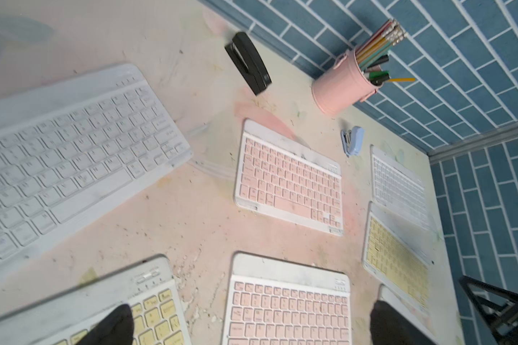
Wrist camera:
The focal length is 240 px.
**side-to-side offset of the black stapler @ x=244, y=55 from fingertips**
left by 1.5 cm

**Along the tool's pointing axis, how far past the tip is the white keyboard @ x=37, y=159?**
16.6 cm

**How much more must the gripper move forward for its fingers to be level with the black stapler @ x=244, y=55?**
39.6 cm

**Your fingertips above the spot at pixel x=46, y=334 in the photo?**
yes

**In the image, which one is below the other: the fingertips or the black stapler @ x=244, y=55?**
the fingertips

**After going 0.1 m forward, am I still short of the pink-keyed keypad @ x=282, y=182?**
yes

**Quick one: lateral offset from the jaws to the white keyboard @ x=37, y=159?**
left by 22.3 cm

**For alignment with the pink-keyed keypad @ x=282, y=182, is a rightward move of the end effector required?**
yes

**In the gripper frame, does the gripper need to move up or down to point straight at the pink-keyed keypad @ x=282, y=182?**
down

